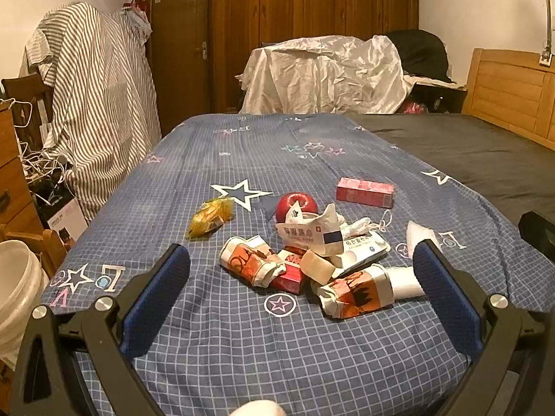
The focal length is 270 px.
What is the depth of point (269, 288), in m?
0.34
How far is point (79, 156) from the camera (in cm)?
95.5
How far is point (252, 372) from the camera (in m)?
0.21
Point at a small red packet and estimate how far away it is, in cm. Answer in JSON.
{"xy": [289, 276], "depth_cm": 33.2}
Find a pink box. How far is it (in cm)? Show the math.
Location: (365, 191)
Edges: (336, 187), (394, 197)
Apparent size = sqrt((394 - 336)^2 + (197 - 187)^2) = 59 px
True size: about 13.1 cm
Depth = focal length * true size / apparent size = 270 * 13.1 / 59 = 59.9 cm
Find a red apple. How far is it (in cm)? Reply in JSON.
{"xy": [297, 204], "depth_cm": 43.6}
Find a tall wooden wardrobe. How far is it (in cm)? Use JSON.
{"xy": [313, 12], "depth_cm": 195.9}
